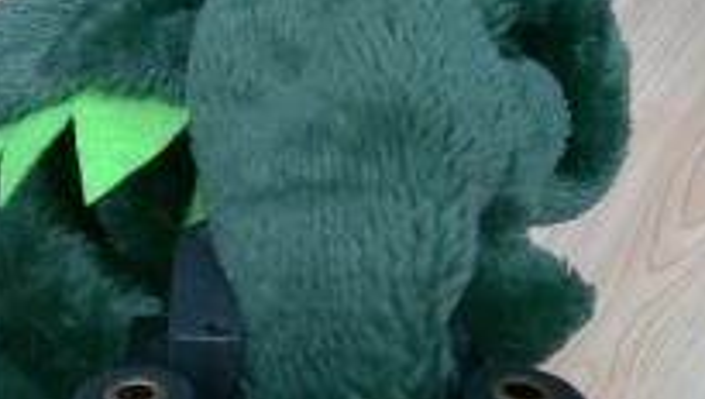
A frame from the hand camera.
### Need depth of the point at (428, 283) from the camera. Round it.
about 3in

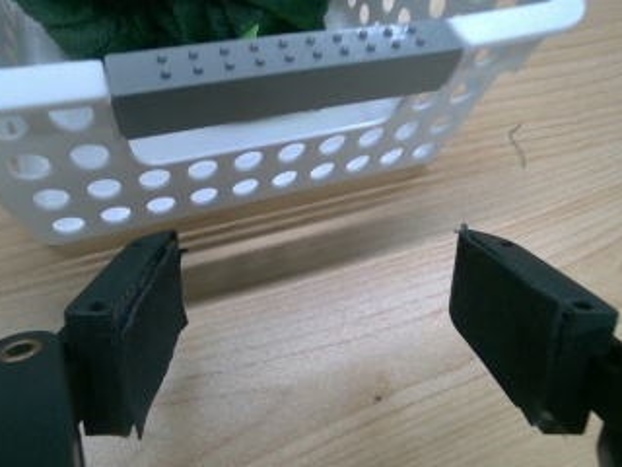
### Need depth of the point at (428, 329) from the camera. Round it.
about 6in

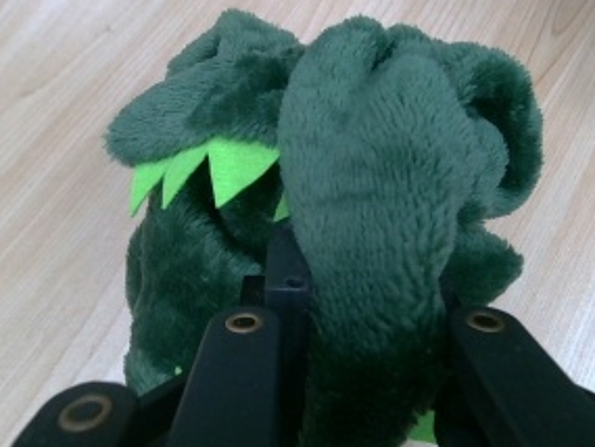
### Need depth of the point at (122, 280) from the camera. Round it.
about 8in

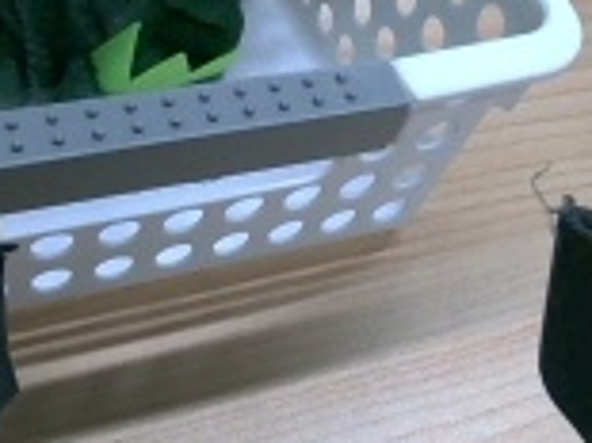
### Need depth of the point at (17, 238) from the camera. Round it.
about 6in

